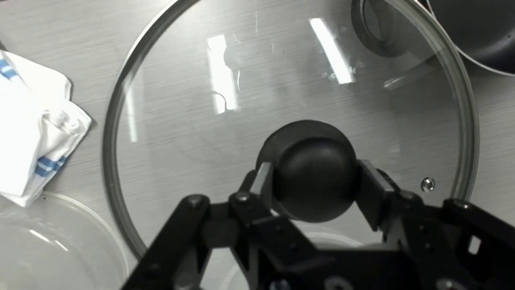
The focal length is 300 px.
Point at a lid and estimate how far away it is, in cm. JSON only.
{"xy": [240, 67], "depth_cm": 38.1}
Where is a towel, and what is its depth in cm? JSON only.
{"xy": [45, 123], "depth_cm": 35.2}
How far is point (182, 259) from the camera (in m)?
0.090
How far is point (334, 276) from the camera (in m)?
0.076
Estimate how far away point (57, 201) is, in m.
0.405
